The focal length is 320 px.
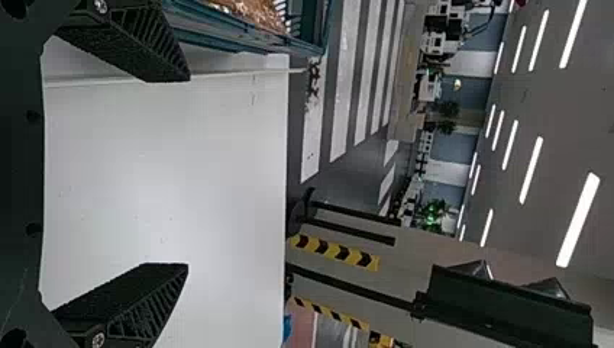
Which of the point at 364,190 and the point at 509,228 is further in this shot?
the point at 509,228

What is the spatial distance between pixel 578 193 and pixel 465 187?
1068.3cm

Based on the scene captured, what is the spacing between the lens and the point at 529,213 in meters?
5.198

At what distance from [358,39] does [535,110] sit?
15.358 ft

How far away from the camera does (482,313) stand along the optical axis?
63.35 inches

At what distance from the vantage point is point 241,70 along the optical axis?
48.7 centimetres

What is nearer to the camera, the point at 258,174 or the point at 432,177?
the point at 258,174

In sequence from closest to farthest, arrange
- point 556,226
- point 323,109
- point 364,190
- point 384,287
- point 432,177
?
1. point 384,287
2. point 323,109
3. point 556,226
4. point 364,190
5. point 432,177

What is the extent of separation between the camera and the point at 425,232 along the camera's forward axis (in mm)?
3133

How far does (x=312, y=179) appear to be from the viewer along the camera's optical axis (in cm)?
306.5

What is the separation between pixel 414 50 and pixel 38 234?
7.555 m

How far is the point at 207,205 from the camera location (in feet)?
1.721

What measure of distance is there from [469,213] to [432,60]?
5668mm

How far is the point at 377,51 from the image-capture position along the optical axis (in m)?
4.384

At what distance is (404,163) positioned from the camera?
36.616 feet

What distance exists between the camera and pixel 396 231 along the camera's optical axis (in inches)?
123.99

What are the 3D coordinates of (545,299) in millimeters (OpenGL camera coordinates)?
(1167, -623, -1525)

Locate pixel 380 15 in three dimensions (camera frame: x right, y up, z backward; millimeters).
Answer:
(972, 2097, -4165)

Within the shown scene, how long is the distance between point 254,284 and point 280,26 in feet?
1.868

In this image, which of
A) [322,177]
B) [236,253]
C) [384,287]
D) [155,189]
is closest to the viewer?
[155,189]

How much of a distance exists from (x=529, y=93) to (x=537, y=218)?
3.390m

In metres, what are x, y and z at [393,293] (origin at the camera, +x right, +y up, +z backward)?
(0.707, -0.997, -2.576)
